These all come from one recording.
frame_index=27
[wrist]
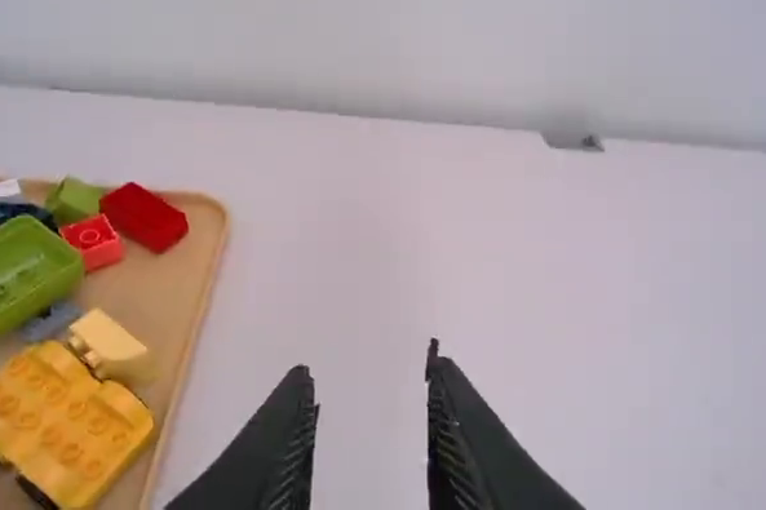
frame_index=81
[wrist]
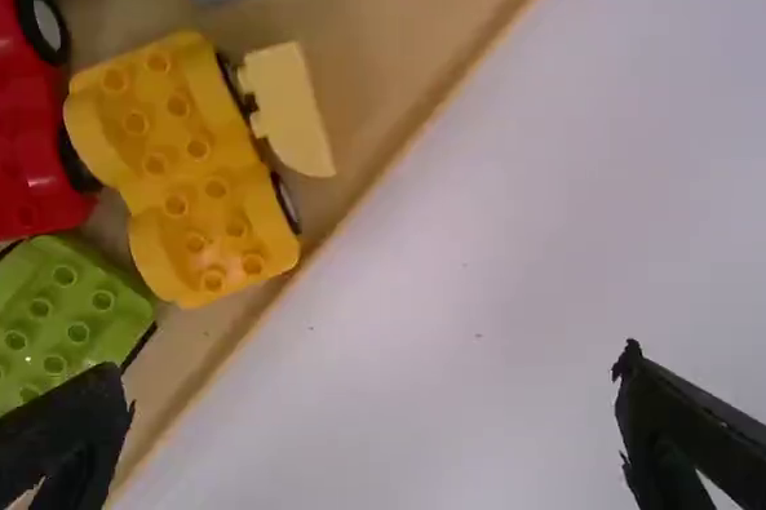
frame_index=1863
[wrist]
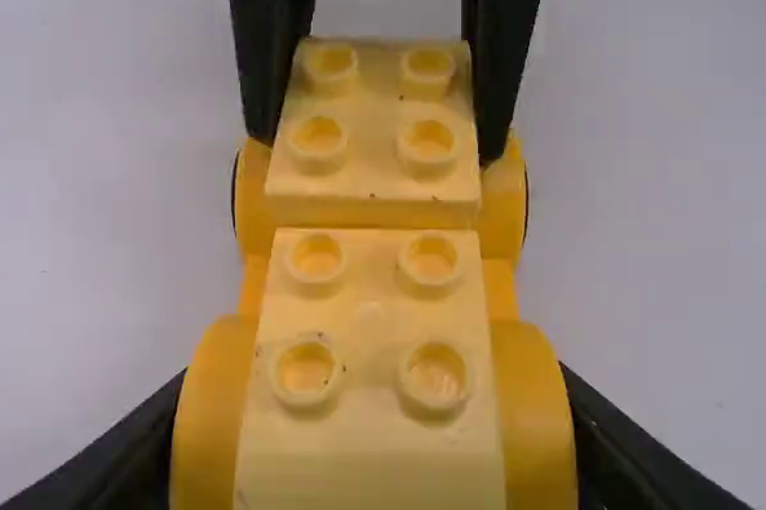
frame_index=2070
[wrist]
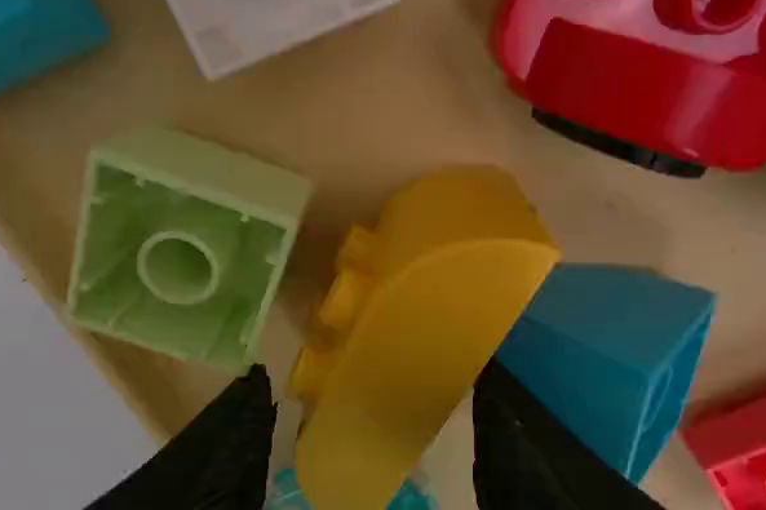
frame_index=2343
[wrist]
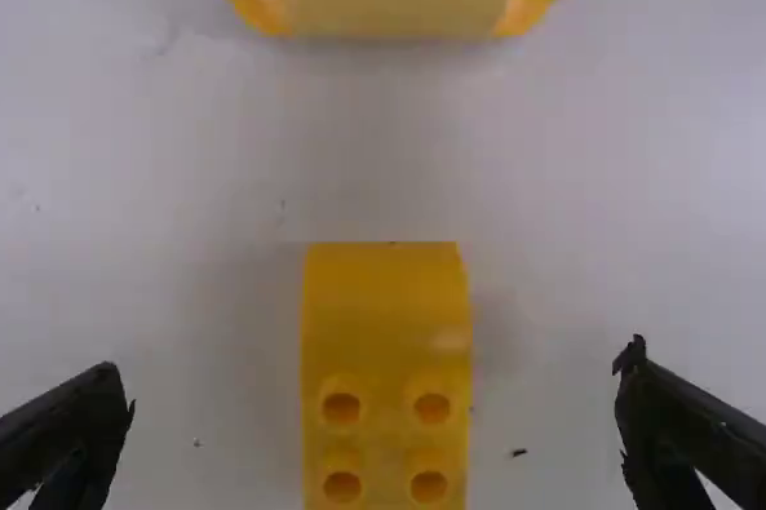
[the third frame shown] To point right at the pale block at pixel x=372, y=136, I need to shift 0 inches to the left and 2 inches up.
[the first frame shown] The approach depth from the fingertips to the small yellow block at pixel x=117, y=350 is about 6 inches.
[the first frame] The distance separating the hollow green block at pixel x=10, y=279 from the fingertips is 12 inches.
